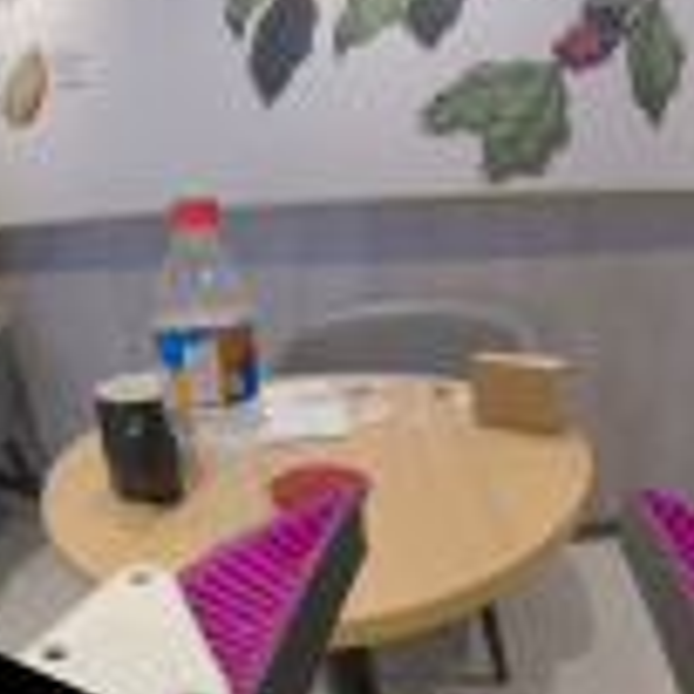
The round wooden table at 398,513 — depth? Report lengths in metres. 0.465 m.
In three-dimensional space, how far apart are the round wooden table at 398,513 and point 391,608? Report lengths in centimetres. 12.7 cm.
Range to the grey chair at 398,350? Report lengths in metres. 1.395 m.
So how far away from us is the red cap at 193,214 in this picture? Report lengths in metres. 0.351 m.
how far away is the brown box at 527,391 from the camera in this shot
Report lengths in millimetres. 603 mm.
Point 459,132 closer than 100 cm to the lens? No.
